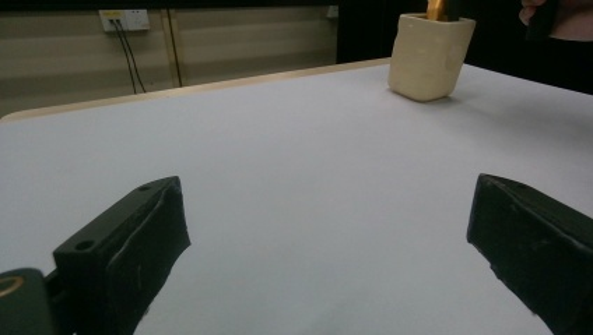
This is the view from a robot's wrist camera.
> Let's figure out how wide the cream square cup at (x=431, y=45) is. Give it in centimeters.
9.9 centimeters.
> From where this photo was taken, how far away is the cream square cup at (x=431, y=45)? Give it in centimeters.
39.5 centimeters.
